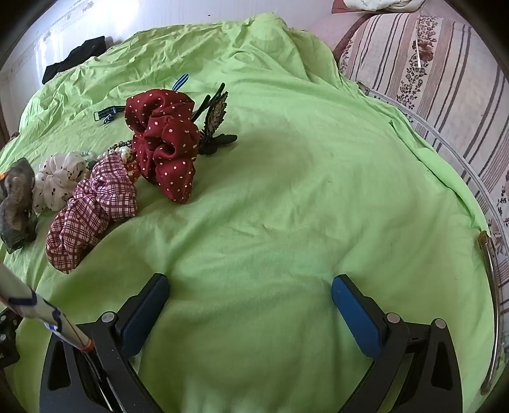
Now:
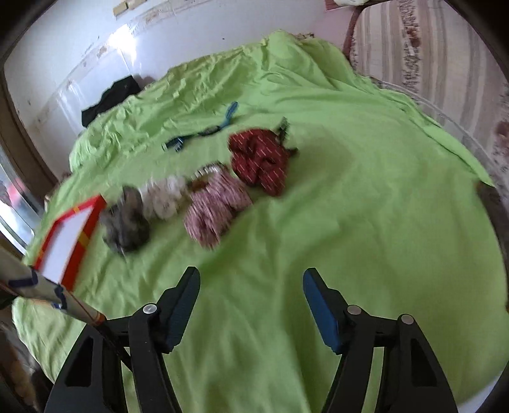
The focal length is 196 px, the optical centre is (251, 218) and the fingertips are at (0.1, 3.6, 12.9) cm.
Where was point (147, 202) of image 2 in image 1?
[41, 185]
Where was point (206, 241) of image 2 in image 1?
[57, 262]
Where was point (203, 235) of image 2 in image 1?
[54, 252]
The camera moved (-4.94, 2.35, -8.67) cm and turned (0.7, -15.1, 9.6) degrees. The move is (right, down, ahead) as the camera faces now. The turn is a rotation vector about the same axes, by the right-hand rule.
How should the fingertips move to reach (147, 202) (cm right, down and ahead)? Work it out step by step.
Match in image 1: (41, 185)
Lens distortion: too large to triangulate
Depth ≈ 25.5 cm
Right of the camera ≈ -15.2 cm
Down from the camera ≈ -2.4 cm
Offset = (right, down, depth) - fingertips = (-15.2, -2.4, 25.5) - (0.1, 3.6, 12.9) = (-15.3, -6.0, 12.6) cm
Is that point where the fingertips would close? no
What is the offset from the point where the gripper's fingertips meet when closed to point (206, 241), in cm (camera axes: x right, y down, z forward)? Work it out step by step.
Match in image 1: (57, 262)
Lens distortion: too large to triangulate
Depth ≈ 19.4 cm
Right of the camera = (x - centre x) · depth / focal length = (206 - 251) · 19.4 / 196 = -4.5 cm
Down from the camera = (y - centre y) · depth / focal length = (241 - 218) · 19.4 / 196 = 2.3 cm
Offset = (right, down, depth) - fingertips = (-4.5, 2.3, 19.4) - (0.1, 3.6, 12.9) = (-4.6, -1.3, 6.5) cm
Is that point where the fingertips would close? no
